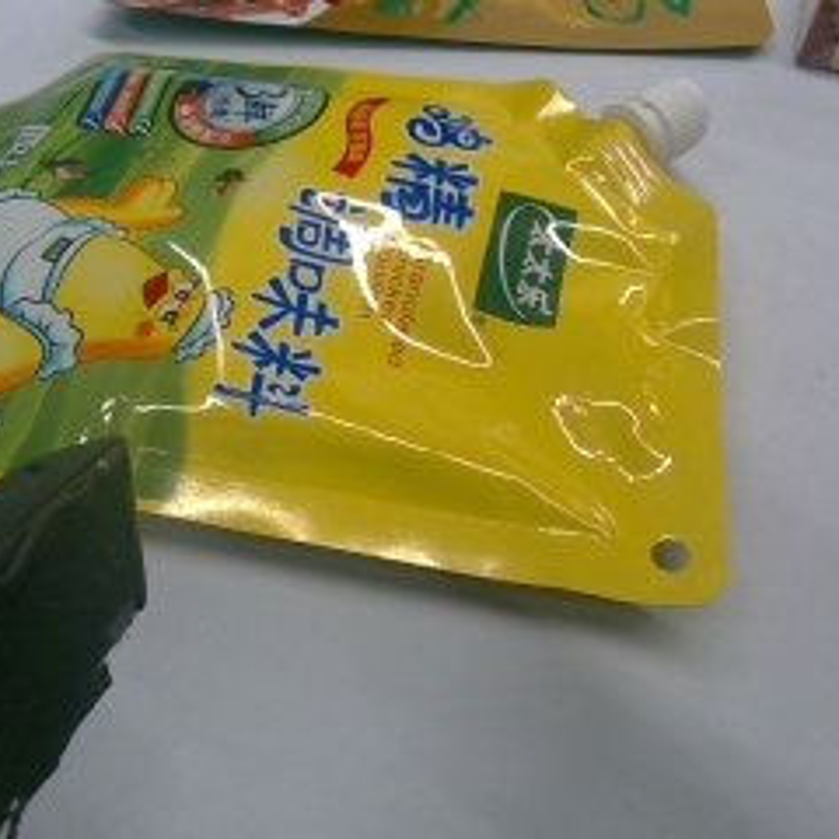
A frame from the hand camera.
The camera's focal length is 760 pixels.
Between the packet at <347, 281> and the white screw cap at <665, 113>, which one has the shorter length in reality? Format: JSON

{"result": "white screw cap"}

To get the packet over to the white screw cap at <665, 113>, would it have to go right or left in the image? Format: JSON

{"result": "right"}

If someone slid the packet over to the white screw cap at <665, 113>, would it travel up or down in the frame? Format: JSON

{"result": "up"}

